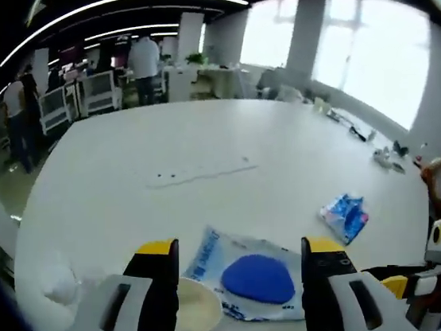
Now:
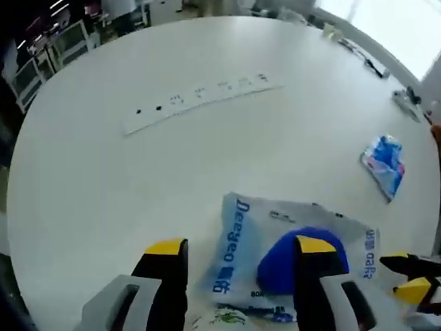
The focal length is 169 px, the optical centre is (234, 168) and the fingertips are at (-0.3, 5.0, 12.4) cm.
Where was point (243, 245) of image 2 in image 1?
[211, 261]
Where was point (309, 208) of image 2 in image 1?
[260, 242]
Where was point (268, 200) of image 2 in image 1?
[232, 234]
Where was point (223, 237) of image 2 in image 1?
[198, 254]
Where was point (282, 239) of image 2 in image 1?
[238, 259]
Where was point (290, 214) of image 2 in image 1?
[246, 245]
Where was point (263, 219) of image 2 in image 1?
[227, 245]
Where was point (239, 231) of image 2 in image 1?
[210, 252]
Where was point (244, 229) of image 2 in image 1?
[213, 251]
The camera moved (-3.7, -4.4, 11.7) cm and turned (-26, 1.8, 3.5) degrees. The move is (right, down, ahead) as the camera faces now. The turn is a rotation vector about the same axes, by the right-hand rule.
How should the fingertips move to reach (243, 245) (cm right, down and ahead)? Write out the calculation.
In image 1: (211, 261)
Lens distortion: too large to triangulate
Estimated depth ≈ 14.1 cm
Right of the camera ≈ 0.8 cm
Down from the camera ≈ 6.9 cm
Offset = (right, down, depth) − fingertips = (0.8, 6.9, 14.1) − (-0.3, 5.0, 12.4) = (1.1, 1.9, 1.7) cm
Between the fingers? no
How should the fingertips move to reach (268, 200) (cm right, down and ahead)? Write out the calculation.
In image 1: (232, 234)
Lens distortion: too large to triangulate
Estimated depth ≈ 16.4 cm
Right of the camera = (x − centre x) × depth / focal length = (268 − 234) × 16.4 / 169 = 3.3 cm
Down from the camera = (y − centre y) × depth / focal length = (200 − 168) × 16.4 / 169 = 3.1 cm
Offset = (right, down, depth) − fingertips = (3.3, 3.1, 16.4) − (-0.3, 5.0, 12.4) = (3.6, -1.9, 4.0) cm
Between the fingers? no
